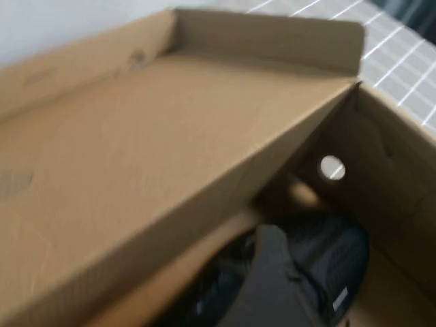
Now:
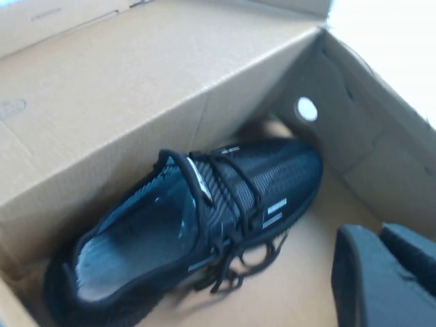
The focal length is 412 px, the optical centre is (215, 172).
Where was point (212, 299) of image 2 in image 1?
out of view
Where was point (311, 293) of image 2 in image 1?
out of view
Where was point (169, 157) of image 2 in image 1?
moved
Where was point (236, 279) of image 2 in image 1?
out of view
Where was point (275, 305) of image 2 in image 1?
out of view
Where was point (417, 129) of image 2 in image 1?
out of view
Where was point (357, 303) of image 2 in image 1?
on the gripper
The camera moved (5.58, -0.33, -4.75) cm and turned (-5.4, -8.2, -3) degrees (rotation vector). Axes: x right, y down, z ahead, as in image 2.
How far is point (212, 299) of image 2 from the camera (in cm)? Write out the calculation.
Match in image 1: out of view, so can't triangulate
Depth ≈ 35.0 cm
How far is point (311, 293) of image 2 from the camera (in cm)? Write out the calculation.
Match in image 1: out of view, so can't triangulate
Depth ≈ 36.4 cm
